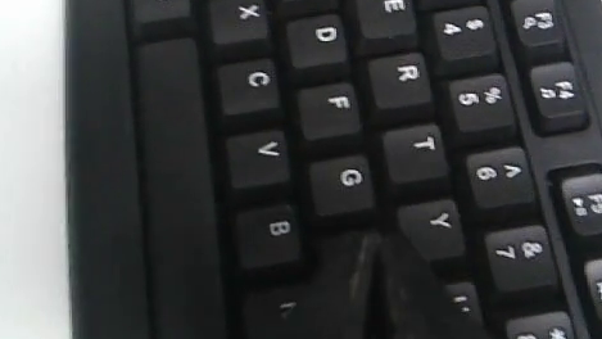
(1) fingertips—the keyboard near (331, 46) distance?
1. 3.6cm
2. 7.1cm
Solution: 2
